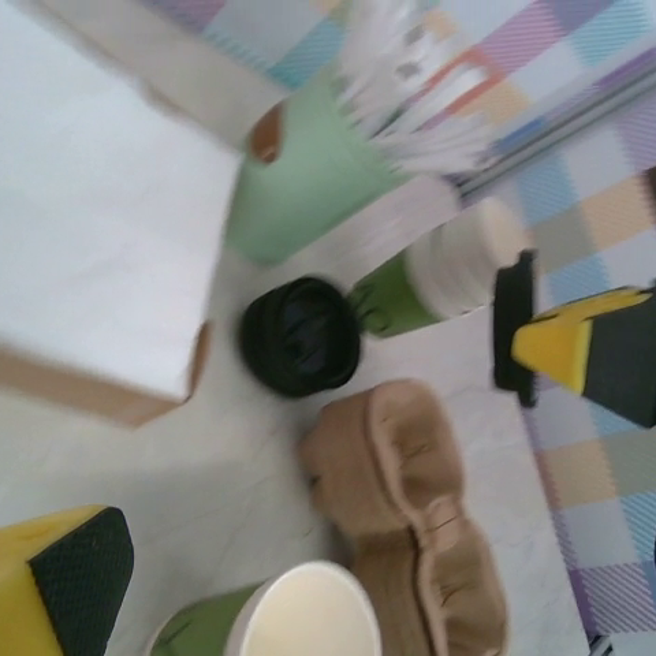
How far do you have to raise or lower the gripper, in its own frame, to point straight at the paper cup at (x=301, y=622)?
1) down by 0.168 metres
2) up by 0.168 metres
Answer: 1
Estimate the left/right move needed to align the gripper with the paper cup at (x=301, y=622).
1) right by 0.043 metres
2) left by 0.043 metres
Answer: 2
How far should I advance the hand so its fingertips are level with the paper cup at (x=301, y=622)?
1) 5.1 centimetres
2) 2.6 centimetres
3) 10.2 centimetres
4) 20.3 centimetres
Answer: 3
